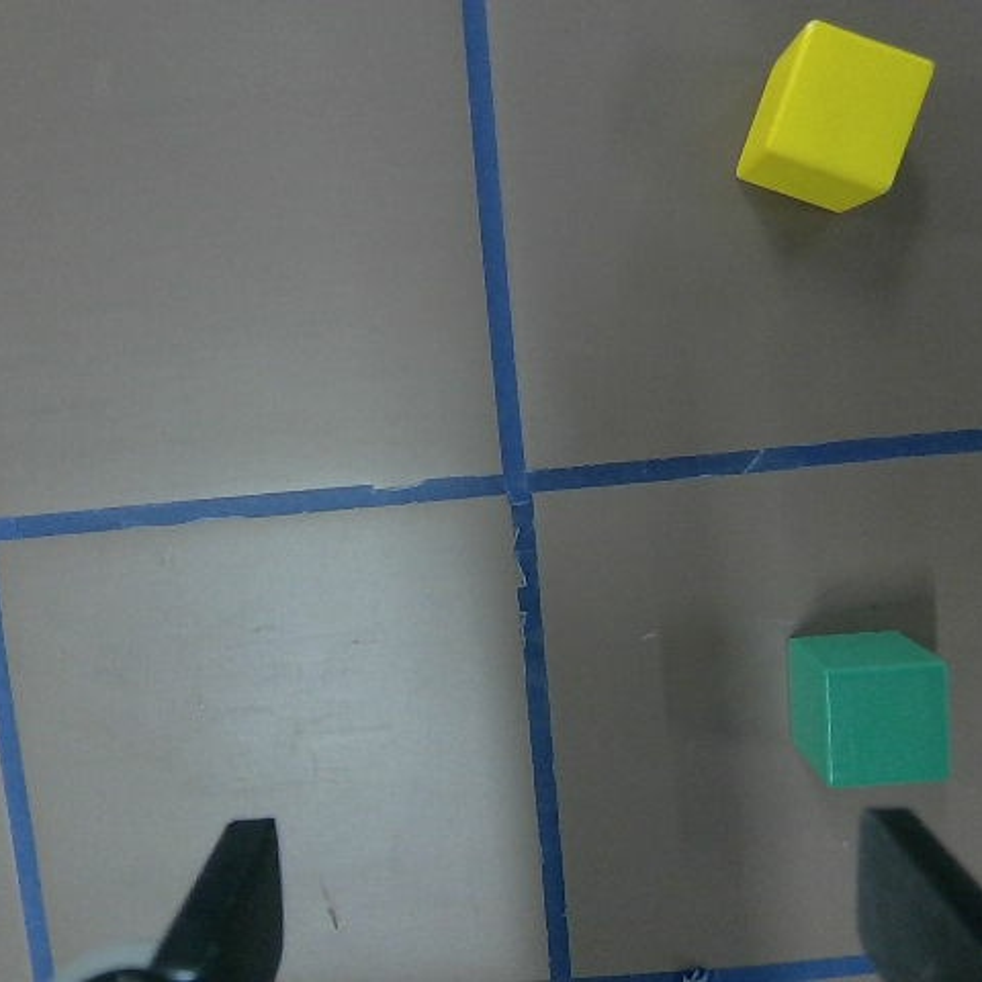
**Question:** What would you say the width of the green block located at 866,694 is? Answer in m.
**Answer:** 0.063 metres

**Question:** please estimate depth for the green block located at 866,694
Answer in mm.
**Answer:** 370 millimetres

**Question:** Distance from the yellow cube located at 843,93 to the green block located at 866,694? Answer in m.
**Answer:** 0.226 metres

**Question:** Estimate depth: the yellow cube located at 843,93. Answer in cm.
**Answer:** 34.5 centimetres

